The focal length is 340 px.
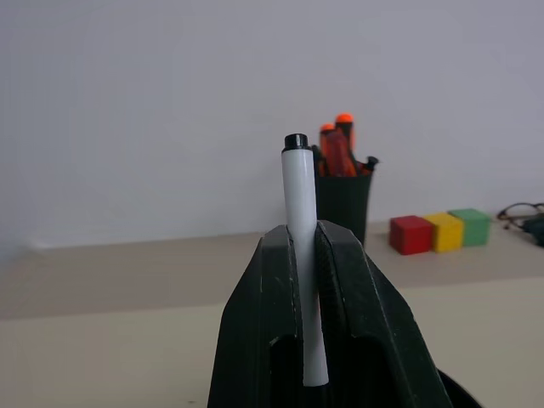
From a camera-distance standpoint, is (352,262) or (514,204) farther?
(514,204)

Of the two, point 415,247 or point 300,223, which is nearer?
point 300,223

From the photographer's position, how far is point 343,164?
16.23 inches

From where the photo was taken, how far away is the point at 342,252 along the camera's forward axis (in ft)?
0.247

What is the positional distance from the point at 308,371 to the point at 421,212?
53.9 cm

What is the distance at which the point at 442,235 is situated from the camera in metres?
0.465

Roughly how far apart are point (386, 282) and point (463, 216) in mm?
481

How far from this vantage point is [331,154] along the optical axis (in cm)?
41.2

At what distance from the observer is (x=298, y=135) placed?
0.100m

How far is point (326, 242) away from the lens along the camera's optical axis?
8.1 cm

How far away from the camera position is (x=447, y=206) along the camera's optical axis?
572mm

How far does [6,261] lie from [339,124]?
56.9 cm

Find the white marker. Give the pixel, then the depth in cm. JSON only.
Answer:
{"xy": [298, 221], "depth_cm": 9.4}

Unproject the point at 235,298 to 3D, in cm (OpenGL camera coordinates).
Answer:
(-0.7, -1.9, -6.8)

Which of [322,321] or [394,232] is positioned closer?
[322,321]

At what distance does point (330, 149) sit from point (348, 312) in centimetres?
36.6

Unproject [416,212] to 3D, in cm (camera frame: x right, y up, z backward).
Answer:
(24.4, -1.2, -57.0)

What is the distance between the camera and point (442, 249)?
469 mm
